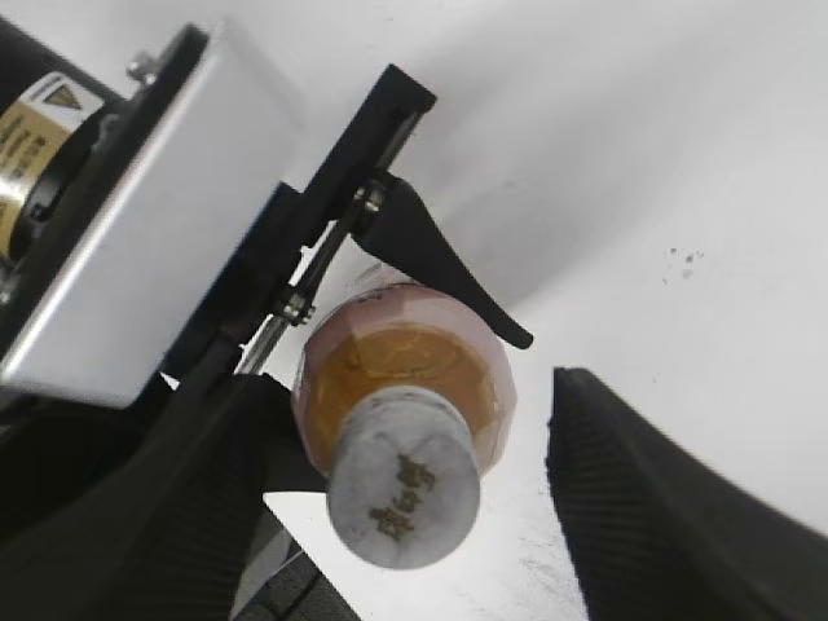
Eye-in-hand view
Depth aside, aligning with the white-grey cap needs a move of 1 millimeter to the left and 8 millimeters down.
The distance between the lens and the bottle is 128 millimeters.
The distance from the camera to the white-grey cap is 116 millimeters.
